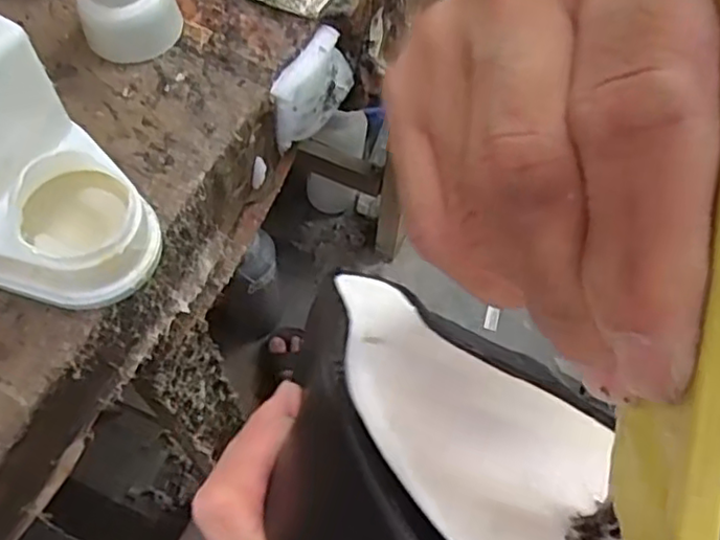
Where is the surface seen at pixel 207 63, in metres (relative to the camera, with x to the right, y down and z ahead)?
(-0.113, -0.153, 0.512)

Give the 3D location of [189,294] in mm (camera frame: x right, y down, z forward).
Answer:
(-123, 18, 497)

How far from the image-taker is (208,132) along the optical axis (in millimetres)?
479

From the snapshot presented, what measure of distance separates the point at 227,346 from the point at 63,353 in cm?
78.4

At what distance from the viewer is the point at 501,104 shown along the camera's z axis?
105mm

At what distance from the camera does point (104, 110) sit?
0.483 metres

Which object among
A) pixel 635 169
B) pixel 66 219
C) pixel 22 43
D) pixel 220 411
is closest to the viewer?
pixel 635 169

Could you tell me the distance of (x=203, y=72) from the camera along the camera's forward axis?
0.508 m

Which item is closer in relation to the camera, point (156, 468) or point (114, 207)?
point (114, 207)

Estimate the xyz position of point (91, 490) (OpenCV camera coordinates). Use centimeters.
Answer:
(-39.7, 32.5, 101.9)

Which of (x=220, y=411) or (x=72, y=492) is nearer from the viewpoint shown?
(x=220, y=411)

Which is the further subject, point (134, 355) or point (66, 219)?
point (134, 355)

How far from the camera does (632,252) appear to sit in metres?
0.096

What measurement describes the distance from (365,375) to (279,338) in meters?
0.946

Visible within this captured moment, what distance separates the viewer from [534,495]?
0.141m

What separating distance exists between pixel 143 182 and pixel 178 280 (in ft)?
0.242

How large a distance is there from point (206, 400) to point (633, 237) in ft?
1.949

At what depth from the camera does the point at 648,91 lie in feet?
0.299

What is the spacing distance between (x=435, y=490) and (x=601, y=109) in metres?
0.078

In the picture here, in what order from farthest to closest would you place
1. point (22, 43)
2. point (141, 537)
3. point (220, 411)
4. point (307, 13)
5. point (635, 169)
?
point (141, 537) > point (220, 411) > point (307, 13) > point (22, 43) > point (635, 169)

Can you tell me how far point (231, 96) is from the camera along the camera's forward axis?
0.495m

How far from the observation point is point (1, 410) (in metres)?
0.378

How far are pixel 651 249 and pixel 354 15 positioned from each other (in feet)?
1.650
